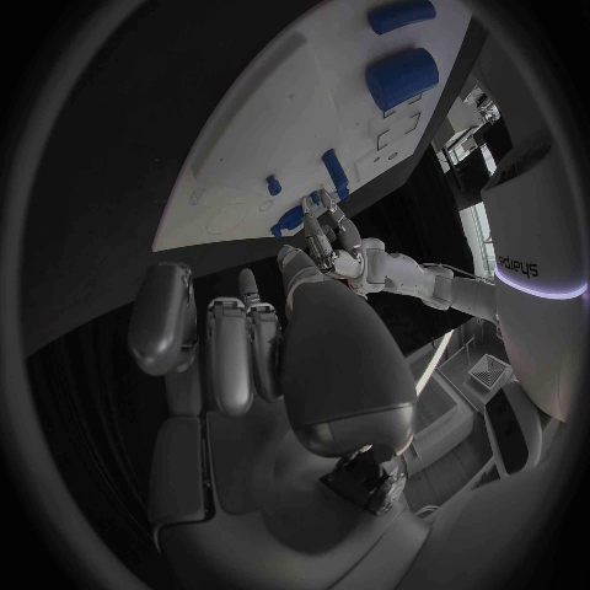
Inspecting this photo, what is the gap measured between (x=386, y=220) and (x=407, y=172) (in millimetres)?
878

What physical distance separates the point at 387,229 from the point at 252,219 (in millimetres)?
1365

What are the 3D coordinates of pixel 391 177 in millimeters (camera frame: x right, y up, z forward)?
(312, 291, 411)

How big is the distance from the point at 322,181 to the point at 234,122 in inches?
7.82

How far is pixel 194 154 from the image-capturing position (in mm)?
91

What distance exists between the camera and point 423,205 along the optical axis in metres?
1.056

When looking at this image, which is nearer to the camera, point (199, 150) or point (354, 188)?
point (199, 150)

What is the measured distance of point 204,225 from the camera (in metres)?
0.179

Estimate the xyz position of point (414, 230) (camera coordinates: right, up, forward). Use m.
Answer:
(1.058, 0.437, 1.144)

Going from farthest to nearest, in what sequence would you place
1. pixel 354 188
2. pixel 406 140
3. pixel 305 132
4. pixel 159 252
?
pixel 354 188
pixel 406 140
pixel 159 252
pixel 305 132

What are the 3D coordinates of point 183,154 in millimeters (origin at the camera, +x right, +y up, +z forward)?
(-79, 83, 91)

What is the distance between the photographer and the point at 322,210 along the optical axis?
400mm

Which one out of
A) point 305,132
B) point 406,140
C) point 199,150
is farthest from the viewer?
point 406,140

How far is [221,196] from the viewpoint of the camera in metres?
0.153

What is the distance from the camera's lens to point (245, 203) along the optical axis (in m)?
0.190

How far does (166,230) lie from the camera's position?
14.0 centimetres

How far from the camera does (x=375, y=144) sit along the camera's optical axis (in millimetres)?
167

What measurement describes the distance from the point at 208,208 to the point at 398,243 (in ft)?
4.919

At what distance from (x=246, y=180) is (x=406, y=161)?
45.1 cm

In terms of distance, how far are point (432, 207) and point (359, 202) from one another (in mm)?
1131

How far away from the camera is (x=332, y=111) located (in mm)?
101

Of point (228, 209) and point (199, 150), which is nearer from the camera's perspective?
point (199, 150)
